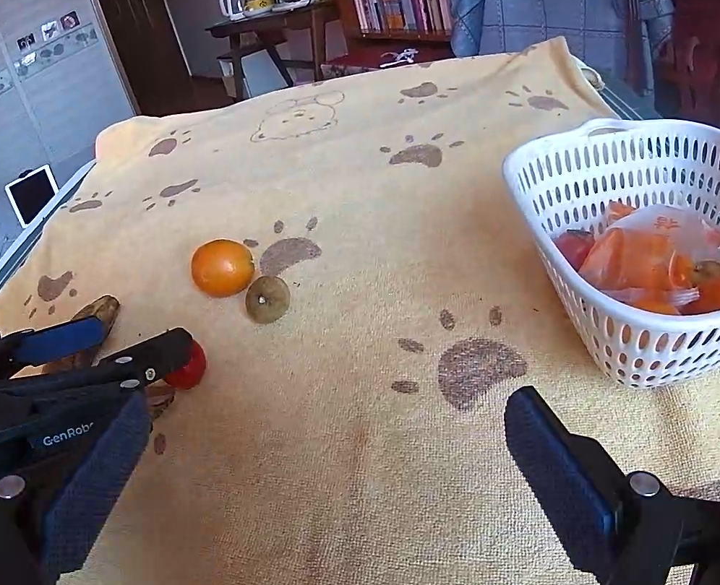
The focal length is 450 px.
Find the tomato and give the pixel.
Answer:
(188,368)

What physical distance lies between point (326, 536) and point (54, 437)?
11.4 cm

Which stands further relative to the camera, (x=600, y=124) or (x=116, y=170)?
(x=116, y=170)

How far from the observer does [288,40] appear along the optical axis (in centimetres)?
274.7

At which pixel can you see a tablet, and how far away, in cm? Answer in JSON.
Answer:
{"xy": [32, 194], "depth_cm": 112.4}

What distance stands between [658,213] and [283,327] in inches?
8.72

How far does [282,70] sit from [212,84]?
1.71 metres

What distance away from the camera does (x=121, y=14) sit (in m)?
3.92

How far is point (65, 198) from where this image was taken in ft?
1.74

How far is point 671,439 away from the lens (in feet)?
0.52

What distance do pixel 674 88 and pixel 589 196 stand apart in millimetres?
903

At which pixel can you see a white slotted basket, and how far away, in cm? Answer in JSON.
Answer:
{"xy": [544, 198], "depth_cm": 24.4}

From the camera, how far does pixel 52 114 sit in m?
2.68

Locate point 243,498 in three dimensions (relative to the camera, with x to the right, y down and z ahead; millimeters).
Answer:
(-52, 96, 186)

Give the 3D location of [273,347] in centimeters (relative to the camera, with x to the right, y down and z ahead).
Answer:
(-4.9, 3.2, 25.3)

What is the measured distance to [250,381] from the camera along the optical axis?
0.779 feet

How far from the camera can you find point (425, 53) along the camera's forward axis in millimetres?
1407

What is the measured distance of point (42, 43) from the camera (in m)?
2.36

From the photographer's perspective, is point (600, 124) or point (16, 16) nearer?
point (600, 124)

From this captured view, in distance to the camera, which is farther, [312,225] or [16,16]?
[16,16]
